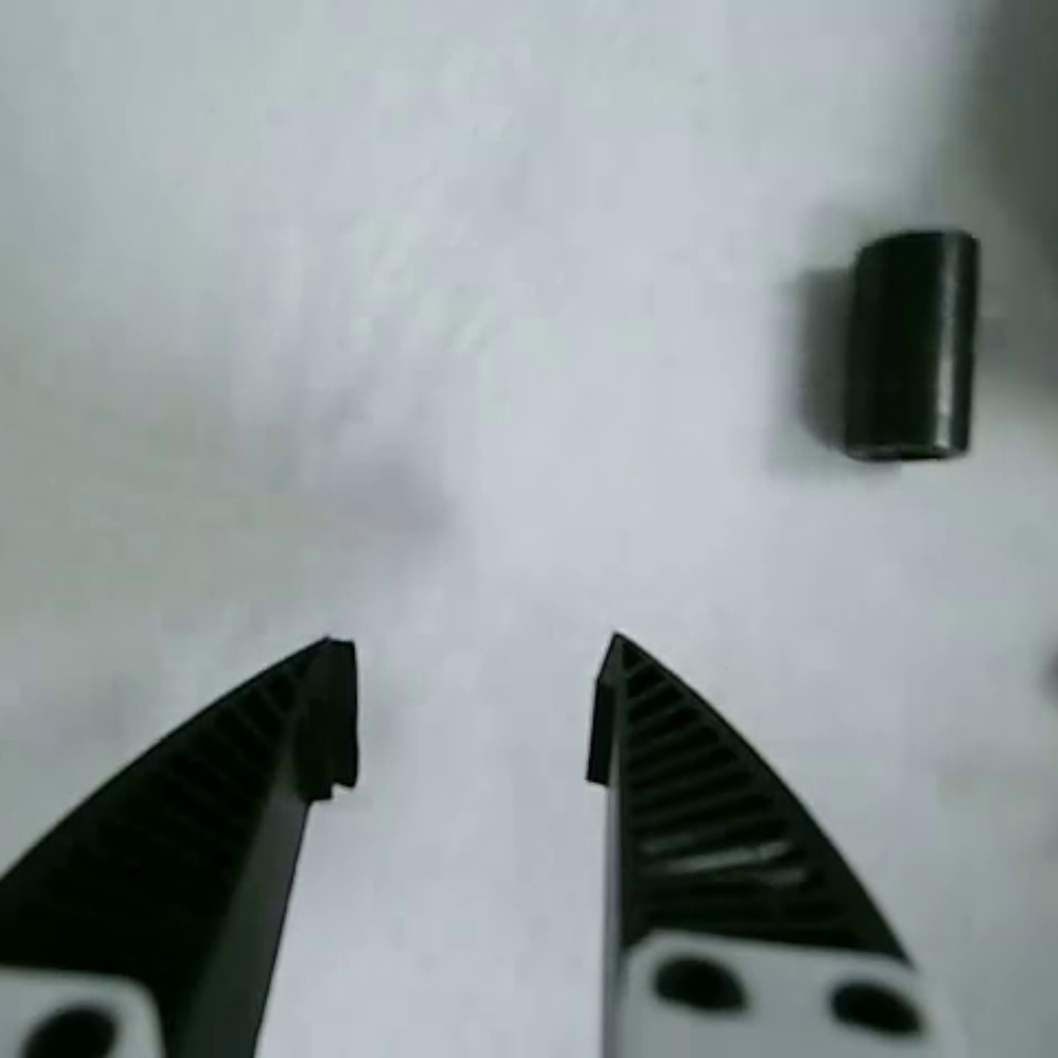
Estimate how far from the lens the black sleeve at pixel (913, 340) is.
It's 159 mm away.

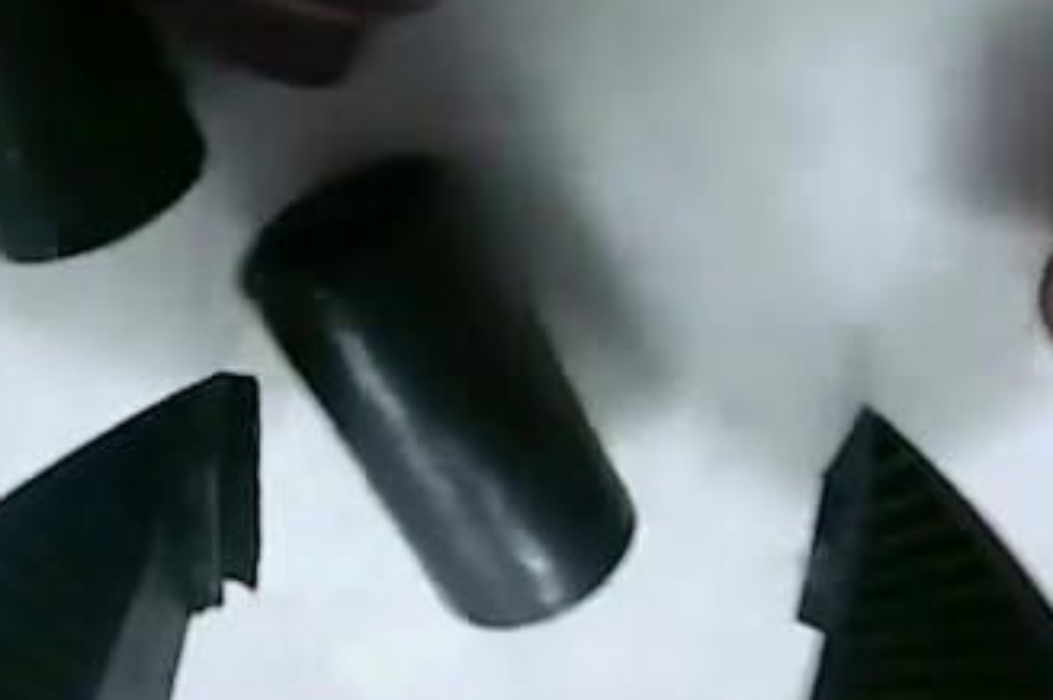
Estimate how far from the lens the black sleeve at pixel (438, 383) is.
It's 110 mm away.

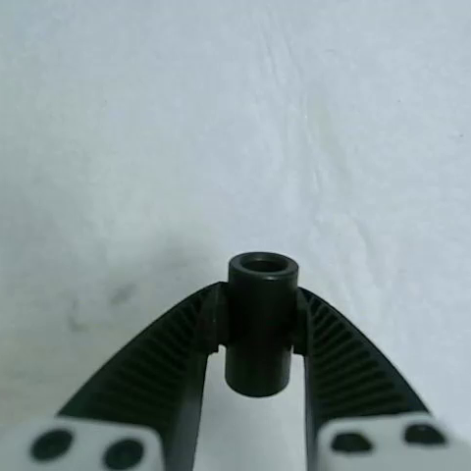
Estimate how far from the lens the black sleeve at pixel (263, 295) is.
It's 123 mm away.

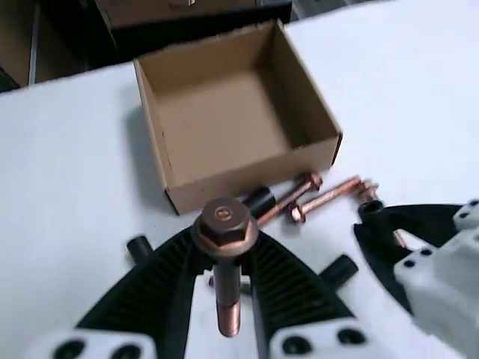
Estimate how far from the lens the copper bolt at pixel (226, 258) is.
It's 116 mm away.

